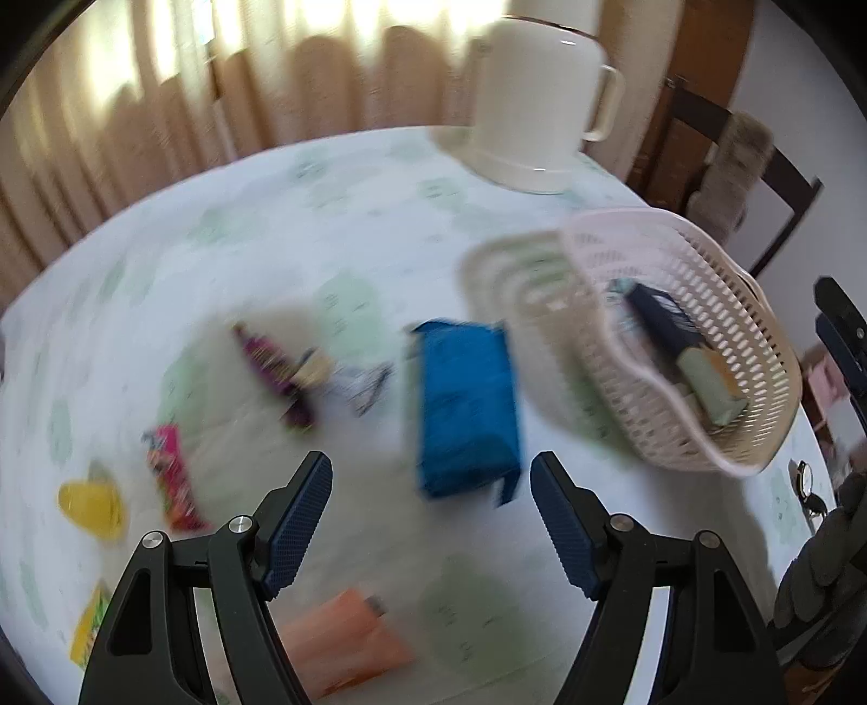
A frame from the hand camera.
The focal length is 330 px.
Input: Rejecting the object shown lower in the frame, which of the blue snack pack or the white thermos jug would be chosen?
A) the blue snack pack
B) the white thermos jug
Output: B
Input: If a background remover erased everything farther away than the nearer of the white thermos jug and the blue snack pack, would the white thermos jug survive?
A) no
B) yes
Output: A
